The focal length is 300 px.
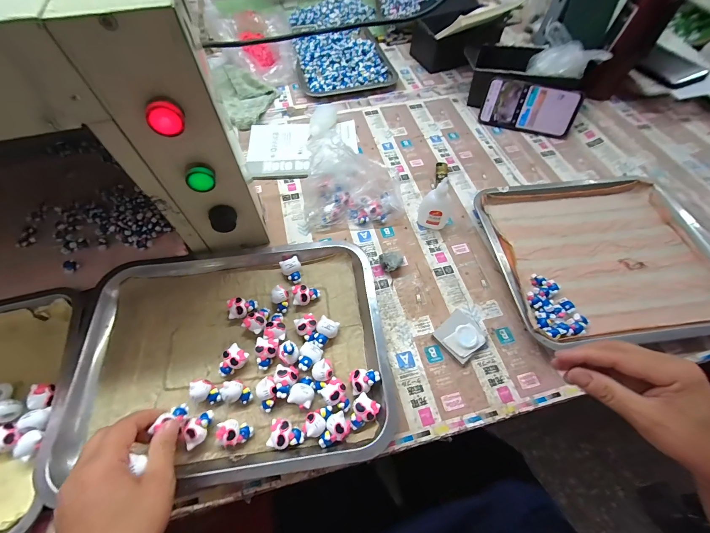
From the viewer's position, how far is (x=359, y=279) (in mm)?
403

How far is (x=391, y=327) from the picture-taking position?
38.4 cm

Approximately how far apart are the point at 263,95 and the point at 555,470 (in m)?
1.264

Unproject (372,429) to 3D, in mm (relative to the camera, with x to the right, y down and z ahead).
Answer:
(19, 173, 317)

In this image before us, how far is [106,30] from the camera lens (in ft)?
0.664

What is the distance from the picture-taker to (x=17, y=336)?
1.200 feet

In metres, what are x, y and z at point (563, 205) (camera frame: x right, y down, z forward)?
(0.332, -0.096, 0.476)

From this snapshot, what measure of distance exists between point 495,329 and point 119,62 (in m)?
0.454

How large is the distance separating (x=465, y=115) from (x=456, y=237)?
290mm

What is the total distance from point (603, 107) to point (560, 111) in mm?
76

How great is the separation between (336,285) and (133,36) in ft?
0.991

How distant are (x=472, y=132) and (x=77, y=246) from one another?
669 millimetres

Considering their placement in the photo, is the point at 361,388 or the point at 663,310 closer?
the point at 361,388

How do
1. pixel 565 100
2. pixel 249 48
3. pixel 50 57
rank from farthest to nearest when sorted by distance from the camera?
pixel 249 48 > pixel 565 100 > pixel 50 57

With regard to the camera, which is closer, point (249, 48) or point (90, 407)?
point (90, 407)

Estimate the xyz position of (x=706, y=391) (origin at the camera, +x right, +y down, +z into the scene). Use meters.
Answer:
(0.265, 0.094, 0.225)

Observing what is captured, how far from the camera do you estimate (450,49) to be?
0.611 meters

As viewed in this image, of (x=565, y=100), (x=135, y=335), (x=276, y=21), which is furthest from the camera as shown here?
(x=276, y=21)

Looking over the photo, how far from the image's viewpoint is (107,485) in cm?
22.2

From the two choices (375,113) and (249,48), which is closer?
(375,113)

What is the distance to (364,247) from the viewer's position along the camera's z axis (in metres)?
0.446

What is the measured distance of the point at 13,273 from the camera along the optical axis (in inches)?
15.64

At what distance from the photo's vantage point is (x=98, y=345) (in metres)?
0.350
